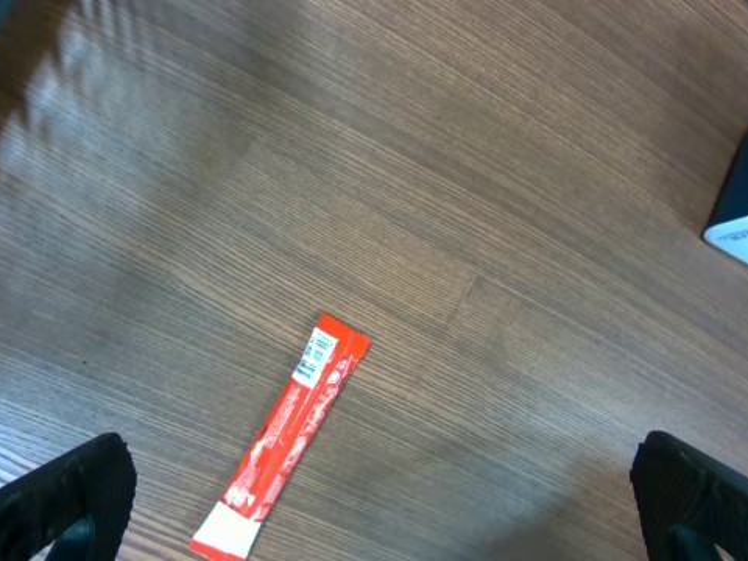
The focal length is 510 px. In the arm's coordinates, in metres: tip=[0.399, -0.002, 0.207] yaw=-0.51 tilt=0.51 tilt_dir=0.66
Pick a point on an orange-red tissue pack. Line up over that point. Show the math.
Orange-red tissue pack: at (338, 345)
Where the gripper would land: (307, 340)
Gap right in the image ≈ 0.020 m
Gap up in the image ≈ -0.003 m
Image right, in the arm's axes = (cos(yaw), sin(yaw)) = (cos(-0.51), sin(-0.51)) = (0.873, -0.488)
Image up, in the arm's axes = (-sin(yaw), cos(yaw)) = (0.488, 0.873)
Move = gap right * image right + gap up * image up = 0.020 * (0.873, -0.488) + (-0.003) * (0.488, 0.873) = (0.016, -0.012) m
Goal = tip + move = (0.399, -0.002) + (0.016, -0.012) = (0.415, -0.014) m
Length of the move = sqrt(0.016^2 + (-0.012)^2) = 0.02000 m
Lined up before the move (within 0.02 m)? 0.02000 >= 0.02, so no
